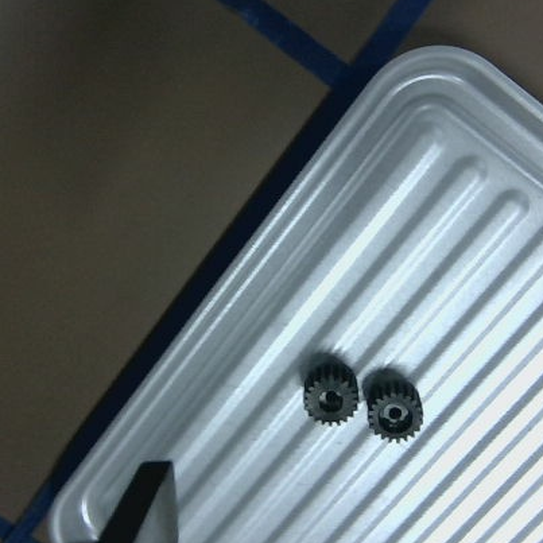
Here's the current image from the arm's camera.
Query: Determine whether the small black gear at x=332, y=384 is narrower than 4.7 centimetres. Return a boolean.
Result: true
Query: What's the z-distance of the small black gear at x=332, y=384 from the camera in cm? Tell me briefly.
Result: I'd estimate 23.7 centimetres.
